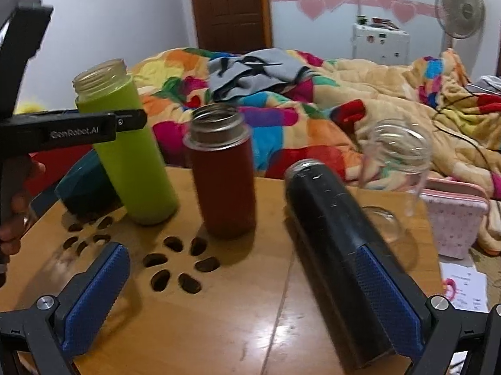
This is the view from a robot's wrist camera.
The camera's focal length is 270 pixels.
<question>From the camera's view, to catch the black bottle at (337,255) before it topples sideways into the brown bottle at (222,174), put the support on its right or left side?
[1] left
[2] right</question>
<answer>1</answer>
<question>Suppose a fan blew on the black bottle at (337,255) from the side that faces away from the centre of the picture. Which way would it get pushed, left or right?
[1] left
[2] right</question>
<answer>1</answer>
